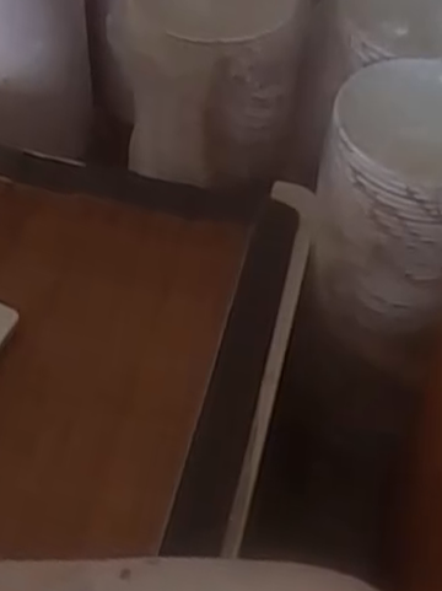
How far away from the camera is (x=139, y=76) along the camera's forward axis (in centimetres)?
89.2

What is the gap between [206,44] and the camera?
784mm

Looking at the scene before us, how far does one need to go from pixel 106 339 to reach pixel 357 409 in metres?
0.319

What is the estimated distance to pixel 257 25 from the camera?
0.959 meters

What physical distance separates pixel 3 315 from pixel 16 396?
70 mm

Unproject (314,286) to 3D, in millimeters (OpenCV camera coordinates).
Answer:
(94, -9, 861)

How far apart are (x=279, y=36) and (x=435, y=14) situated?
0.577ft

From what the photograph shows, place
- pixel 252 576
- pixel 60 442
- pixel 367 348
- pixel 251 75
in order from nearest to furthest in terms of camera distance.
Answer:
1. pixel 252 576
2. pixel 60 442
3. pixel 251 75
4. pixel 367 348

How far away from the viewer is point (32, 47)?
1108 millimetres

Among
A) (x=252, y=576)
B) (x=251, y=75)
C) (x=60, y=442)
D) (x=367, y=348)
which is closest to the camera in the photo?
(x=252, y=576)

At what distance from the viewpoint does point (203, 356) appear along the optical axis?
77.0 centimetres

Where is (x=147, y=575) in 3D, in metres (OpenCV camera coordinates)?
(-0.039, 0.149, 0.476)

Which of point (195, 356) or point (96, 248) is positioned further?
point (96, 248)

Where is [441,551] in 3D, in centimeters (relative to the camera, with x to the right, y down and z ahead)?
(25.7, 29.7, 101.9)

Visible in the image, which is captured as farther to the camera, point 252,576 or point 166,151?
point 166,151

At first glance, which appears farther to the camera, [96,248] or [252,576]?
[96,248]

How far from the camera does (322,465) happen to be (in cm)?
104.2

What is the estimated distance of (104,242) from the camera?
0.851 metres

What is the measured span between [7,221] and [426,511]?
568mm

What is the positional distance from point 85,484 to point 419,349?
36.1 centimetres

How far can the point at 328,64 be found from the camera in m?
0.872

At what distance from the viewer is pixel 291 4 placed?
90.6 centimetres

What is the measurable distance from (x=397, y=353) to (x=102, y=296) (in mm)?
304
